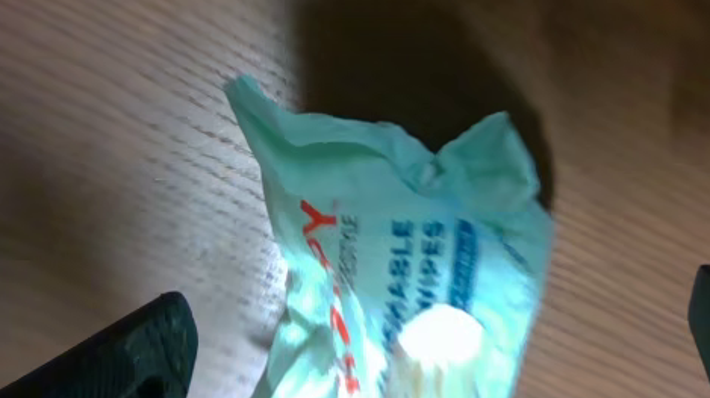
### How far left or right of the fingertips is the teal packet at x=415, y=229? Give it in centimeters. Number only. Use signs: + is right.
-0.2

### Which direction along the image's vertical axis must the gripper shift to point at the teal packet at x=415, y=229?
up

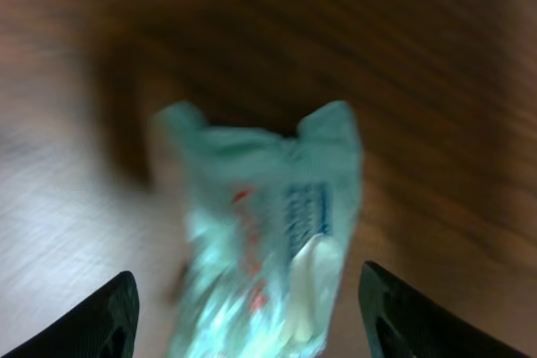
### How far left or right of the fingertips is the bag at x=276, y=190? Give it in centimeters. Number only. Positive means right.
1.5

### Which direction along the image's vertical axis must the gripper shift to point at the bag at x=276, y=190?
up

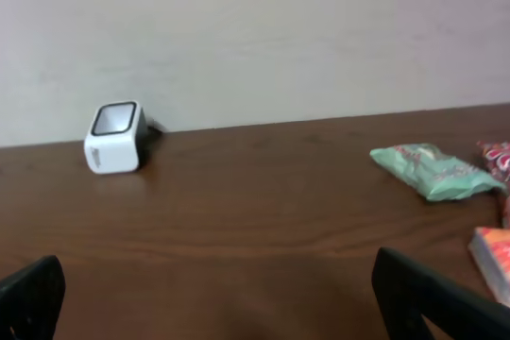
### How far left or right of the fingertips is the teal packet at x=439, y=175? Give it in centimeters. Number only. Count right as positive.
25.2

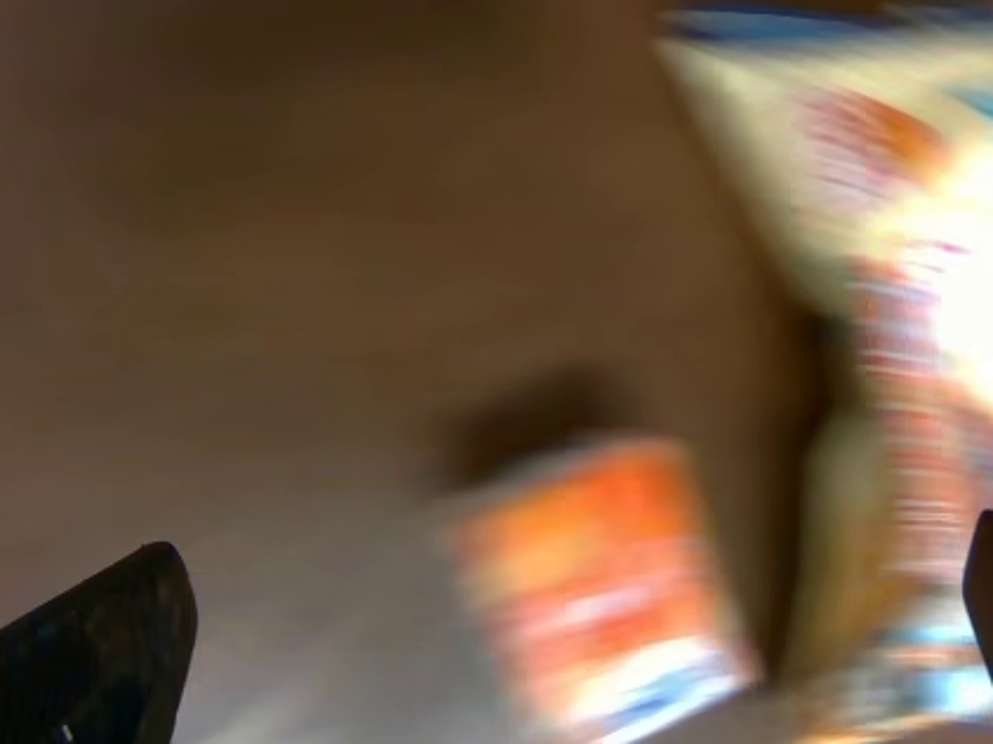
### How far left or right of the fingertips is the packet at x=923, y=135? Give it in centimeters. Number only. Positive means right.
10.4

